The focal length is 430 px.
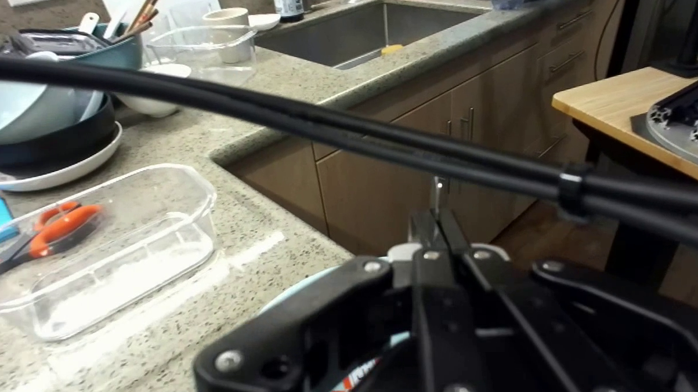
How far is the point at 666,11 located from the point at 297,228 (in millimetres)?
1447

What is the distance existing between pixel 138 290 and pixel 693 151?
26.53 inches

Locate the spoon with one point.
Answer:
(438, 192)

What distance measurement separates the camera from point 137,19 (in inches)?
29.98

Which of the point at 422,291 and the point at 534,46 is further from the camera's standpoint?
the point at 534,46

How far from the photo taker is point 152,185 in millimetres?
492

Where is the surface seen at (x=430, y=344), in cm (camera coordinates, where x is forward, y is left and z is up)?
(8.2, -1.6, -2.9)

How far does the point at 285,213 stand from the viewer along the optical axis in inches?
18.02

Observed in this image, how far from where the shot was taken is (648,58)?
135.0 cm

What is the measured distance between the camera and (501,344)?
0.092 m

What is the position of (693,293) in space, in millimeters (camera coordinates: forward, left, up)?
(1319, -1089, -310)

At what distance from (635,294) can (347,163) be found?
71.8 cm

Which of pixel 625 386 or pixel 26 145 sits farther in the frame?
pixel 26 145

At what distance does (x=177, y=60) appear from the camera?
0.841 metres

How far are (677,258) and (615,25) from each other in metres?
0.818

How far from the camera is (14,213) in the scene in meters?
0.512

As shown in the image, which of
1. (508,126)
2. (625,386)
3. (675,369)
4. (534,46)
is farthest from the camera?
(508,126)

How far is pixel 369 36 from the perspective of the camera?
4.443 ft
